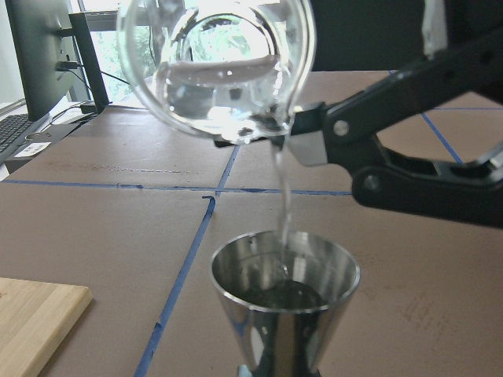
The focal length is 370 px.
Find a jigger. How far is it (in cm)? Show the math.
Pixel: (285, 298)
Endpoints: (222, 303), (346, 303)
Apparent size = 346 - 222 = 124 px
True size: about 5.8 cm
Depth = focal length * true size / apparent size = 370 * 5.8 / 124 = 17.3 cm
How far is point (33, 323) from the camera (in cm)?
34.7
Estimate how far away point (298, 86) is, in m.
0.116
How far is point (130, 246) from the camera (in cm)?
47.3
